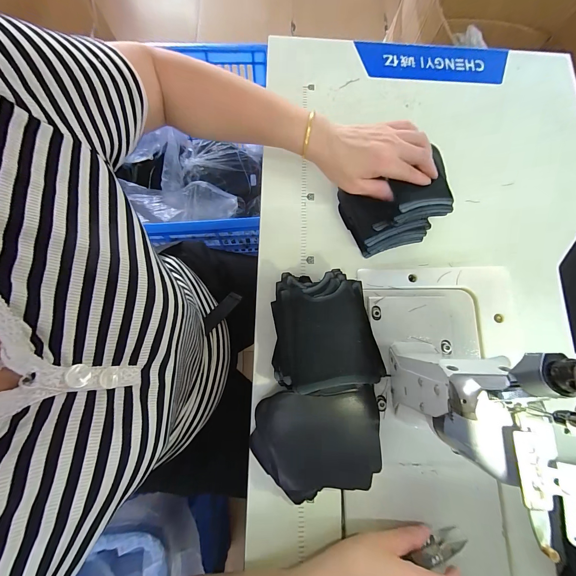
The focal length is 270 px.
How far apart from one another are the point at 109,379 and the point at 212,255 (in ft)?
1.164

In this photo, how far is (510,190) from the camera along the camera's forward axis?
0.432 metres

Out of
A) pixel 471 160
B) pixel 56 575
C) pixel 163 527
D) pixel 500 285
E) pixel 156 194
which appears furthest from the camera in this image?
pixel 156 194

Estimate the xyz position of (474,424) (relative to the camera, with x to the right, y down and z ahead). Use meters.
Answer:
(0.122, 0.089, 0.177)

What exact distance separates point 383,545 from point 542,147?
57.7 cm

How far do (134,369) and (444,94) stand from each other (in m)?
0.607

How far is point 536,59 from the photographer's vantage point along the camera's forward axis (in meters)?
0.486

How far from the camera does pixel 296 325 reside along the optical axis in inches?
12.76

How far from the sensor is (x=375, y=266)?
389mm

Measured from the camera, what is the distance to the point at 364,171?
320mm

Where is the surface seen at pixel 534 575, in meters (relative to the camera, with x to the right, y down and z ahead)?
(0.267, 0.312, 0.295)

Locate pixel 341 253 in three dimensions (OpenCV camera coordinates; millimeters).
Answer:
(78, -50, 396)

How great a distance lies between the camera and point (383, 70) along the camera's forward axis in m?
0.473

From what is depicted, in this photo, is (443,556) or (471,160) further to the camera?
(471,160)

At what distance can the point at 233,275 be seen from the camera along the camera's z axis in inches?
20.84

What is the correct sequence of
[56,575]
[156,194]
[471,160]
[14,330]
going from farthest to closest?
[156,194] > [471,160] > [56,575] > [14,330]

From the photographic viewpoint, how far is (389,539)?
0.287 metres

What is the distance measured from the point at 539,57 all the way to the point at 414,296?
0.521 metres

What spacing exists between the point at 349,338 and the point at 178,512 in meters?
0.533

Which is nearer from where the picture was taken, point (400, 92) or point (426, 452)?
point (426, 452)

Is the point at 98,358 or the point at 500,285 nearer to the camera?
the point at 98,358

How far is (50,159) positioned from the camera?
7.23 inches

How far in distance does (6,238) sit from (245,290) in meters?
0.370
